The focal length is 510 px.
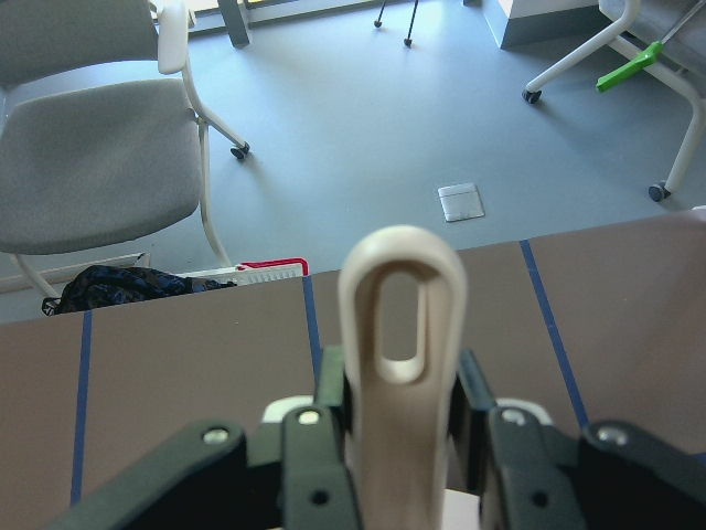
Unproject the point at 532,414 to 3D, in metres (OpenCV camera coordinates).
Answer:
(0.037, 0.032, 0.108)

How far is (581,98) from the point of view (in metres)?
1.61

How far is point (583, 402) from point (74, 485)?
48.6 centimetres

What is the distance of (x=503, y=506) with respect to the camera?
0.08 meters

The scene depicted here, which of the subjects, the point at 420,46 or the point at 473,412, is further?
the point at 420,46

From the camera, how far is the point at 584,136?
5.041ft

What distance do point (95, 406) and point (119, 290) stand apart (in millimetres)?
678

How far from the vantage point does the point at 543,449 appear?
93mm

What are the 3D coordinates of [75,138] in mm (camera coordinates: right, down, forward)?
(-644, -285, 1161)

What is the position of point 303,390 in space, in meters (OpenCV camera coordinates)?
(-0.053, 0.125, 0.503)

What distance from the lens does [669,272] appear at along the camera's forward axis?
523 mm

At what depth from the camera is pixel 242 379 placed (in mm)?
513

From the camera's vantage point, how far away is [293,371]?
1.682 feet

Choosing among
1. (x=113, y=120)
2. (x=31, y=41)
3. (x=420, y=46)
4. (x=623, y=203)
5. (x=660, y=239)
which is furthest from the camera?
(x=420, y=46)

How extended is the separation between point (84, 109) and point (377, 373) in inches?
51.51

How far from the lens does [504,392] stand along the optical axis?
19.16 inches

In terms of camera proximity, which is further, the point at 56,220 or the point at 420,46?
the point at 420,46

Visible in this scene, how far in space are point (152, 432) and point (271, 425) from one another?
1.454 feet

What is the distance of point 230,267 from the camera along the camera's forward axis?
1332mm

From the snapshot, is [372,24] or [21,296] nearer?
[21,296]

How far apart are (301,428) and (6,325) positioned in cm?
59.2

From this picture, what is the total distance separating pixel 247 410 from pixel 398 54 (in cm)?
155.8

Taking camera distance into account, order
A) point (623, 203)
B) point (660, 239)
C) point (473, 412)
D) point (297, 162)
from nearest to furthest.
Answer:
point (473, 412), point (660, 239), point (623, 203), point (297, 162)
